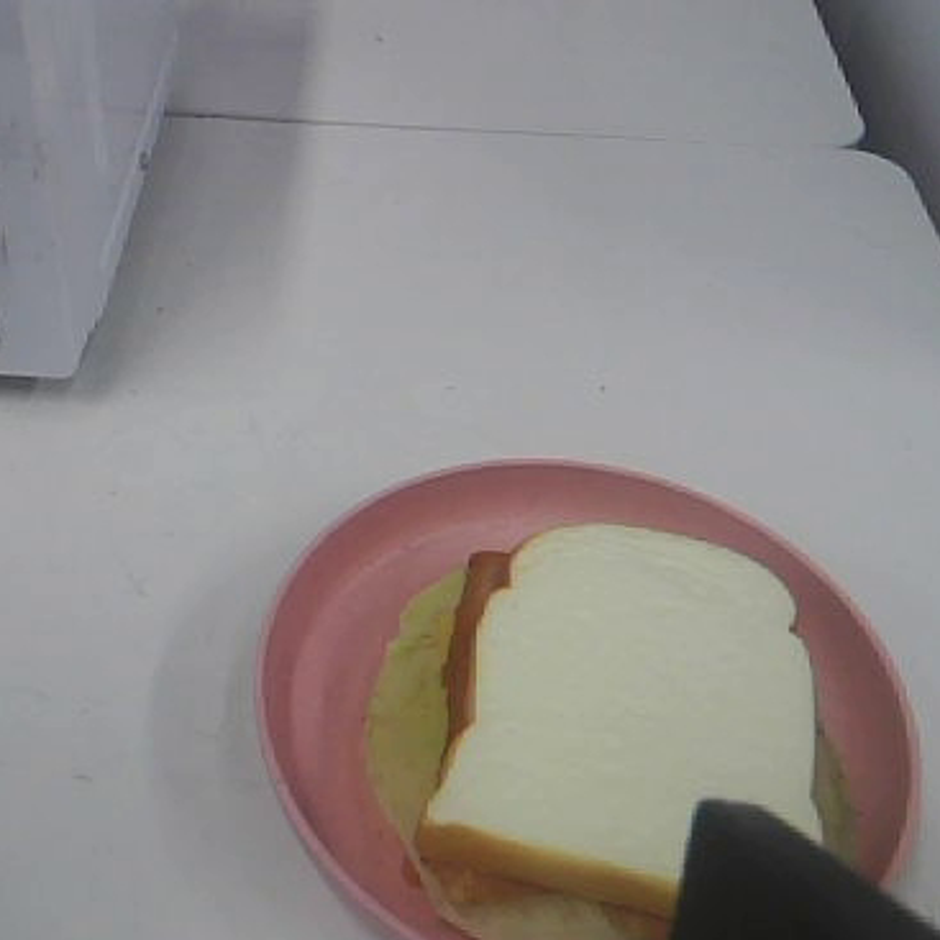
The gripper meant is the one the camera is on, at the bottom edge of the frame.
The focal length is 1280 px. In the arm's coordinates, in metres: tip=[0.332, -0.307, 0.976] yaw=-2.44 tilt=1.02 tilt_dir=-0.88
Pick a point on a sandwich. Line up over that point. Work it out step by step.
Sandwich: at (615, 705)
Spot straight below the gripper: below the picture
Offset right in the picture ≈ 0.100 m
Offset up in the picture ≈ 0.151 m
Picture right, in the arm's axes = (cos(yaw), sin(yaw)) = (cos(-2.44), sin(-2.44)) = (-0.764, -0.645)
Picture up, in the arm's axes = (-sin(yaw), cos(yaw)) = (0.645, -0.764)
Move = offset right × picture right + offset up × picture up = 0.100 × (-0.764, -0.645) + 0.151 × (0.645, -0.764) = (0.021, -0.180) m
Goal = tip + move = (0.332, -0.307) + (0.021, -0.180) = (0.353, -0.487) m
Distance to move = √(0.021² + (-0.180)²) = 0.181 m
Lined up before moving (within 0.02 m)? 0.181 ≥ 0.02, so no
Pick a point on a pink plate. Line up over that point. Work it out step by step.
Pink plate: at (311, 674)
Spot straight below the gripper: below the picture
Offset right in the picture ≈ 0.010 m
Offset up in the picture ≈ 0.189 m
Picture right, in the arm's axes = (cos(yaw), sin(yaw)) = (cos(-2.44), sin(-2.44)) = (-0.764, -0.645)
Picture up, in the arm's axes = (-sin(yaw), cos(yaw)) = (0.645, -0.764)
Move = offset right × picture right + offset up × picture up = 0.010 × (-0.764, -0.645) + 0.189 × (0.645, -0.764) = (0.114, -0.151) m
Goal = tip + move = (0.332, -0.307) + (0.114, -0.151) = (0.446, -0.458) m
Distance to move = √(0.114² + (-0.151)²) = 0.189 m
Lined up before moving (within 0.02 m)? 0.189 ≥ 0.02, so no
